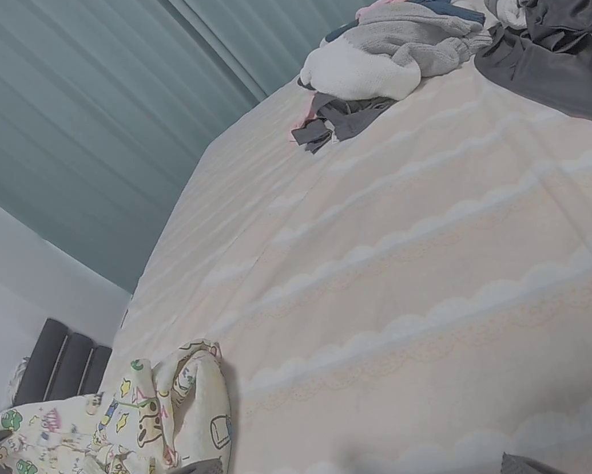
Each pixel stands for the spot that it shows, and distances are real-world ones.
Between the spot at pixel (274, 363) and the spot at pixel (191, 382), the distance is 6.4 cm.
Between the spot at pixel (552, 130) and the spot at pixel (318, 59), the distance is 33.2 cm.
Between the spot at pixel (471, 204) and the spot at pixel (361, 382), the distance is 14.2 cm.
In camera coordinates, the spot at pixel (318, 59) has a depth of 41.7 cm.
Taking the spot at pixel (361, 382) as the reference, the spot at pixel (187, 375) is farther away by 5.3 cm.
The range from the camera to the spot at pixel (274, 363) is 20.8 cm.
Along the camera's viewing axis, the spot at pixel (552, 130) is 18.3 cm out.
